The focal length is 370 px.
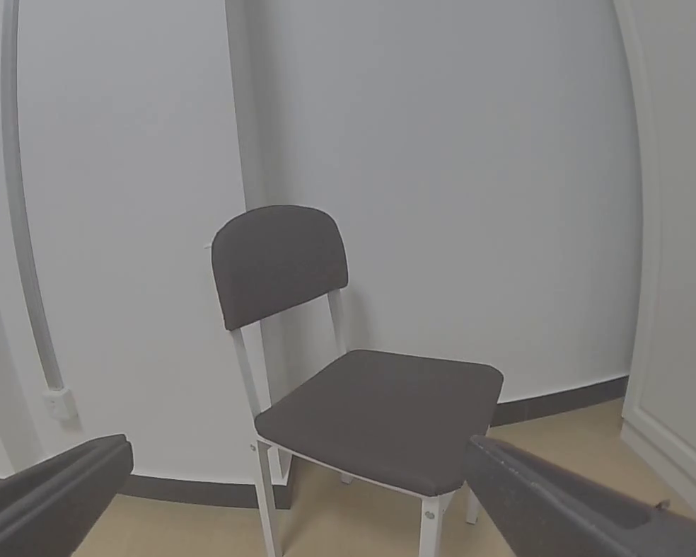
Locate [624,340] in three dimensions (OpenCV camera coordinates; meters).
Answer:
(1.018, 0.229, 1.184)

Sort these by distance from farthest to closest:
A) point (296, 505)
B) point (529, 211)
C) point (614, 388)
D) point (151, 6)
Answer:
point (614, 388) > point (529, 211) > point (296, 505) > point (151, 6)

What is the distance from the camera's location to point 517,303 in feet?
3.701

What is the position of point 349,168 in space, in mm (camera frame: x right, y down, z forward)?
(9, -311, 1014)

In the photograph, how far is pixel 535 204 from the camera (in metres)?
1.062

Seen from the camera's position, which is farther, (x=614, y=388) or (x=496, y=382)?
(x=614, y=388)

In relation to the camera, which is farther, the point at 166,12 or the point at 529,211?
the point at 529,211

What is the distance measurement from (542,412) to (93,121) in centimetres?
163.8

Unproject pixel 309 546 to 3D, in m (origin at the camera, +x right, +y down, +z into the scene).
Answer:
(-0.075, 0.663, 0.783)

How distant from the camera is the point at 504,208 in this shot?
1.061m

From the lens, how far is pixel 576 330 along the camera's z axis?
1161mm

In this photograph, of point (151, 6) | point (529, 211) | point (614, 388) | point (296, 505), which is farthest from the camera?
point (614, 388)

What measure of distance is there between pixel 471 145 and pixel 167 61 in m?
0.839

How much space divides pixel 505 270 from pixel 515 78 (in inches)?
22.93

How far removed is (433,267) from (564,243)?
17.62 inches

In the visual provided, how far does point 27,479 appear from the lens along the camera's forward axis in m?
0.053

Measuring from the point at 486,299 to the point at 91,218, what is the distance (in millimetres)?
1130

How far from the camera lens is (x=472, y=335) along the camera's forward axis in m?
1.142

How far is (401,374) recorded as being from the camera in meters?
0.760

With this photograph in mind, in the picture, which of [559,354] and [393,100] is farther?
[559,354]

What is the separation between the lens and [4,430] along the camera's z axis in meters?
0.732

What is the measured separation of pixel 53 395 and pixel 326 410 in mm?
794

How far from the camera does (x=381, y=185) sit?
3.375 ft
